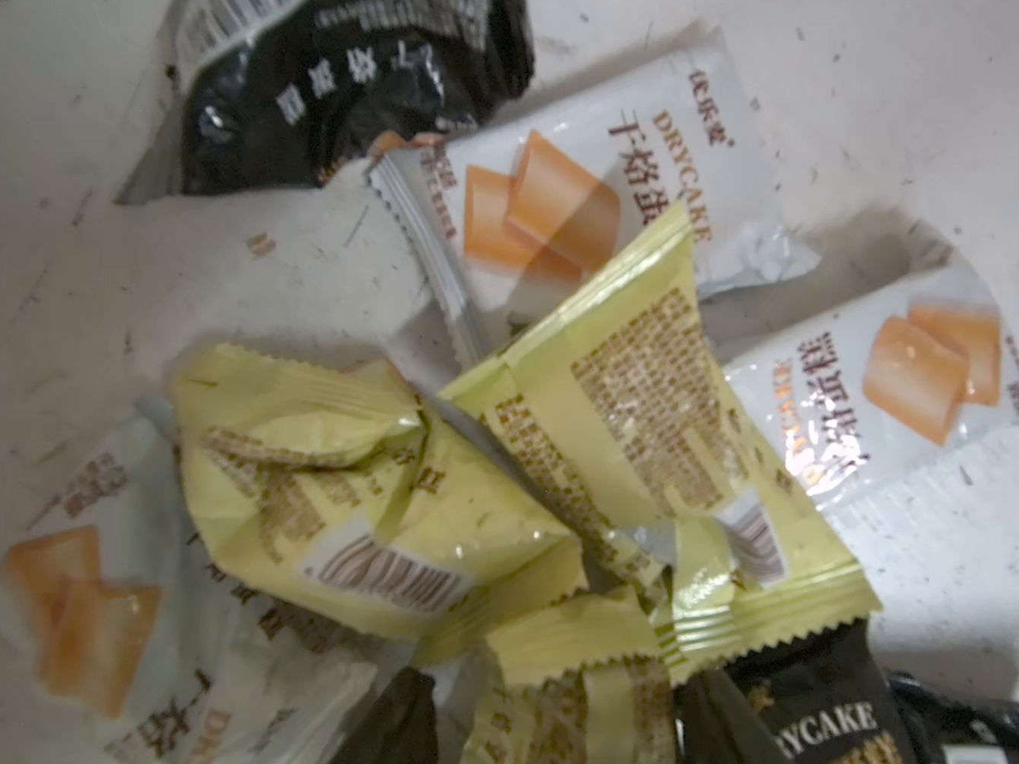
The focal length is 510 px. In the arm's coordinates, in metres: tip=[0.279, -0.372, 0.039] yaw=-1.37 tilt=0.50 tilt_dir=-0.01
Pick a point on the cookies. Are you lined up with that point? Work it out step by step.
Cookies: pixel (624, 427)
Going straight down, the gripper lands at: (563, 693)
Gap right in the picture ~ 0.010 m
Gap up in the picture ~ 0.047 m
Picture right, in the arm's axes = (cos(yaw), sin(yaw)) = (cos(-1.37), sin(-1.37)) = (0.199, -0.980)
Picture up, in the arm's axes = (-sin(yaw), cos(yaw)) = (0.980, 0.199)
Move = gap right * picture right + gap up * picture up = 0.010 * (0.199, -0.980) + 0.047 * (0.980, 0.199) = (0.048, 0.000) m
Target = tip + move = (0.279, -0.372) + (0.048, 0.000) = (0.327, -0.372) m
Length of the move = sqrt(0.048**2 + 0.000**2) = 0.048 m
Lined up (within 0.02 m)? 0.048 >= 0.02, so no
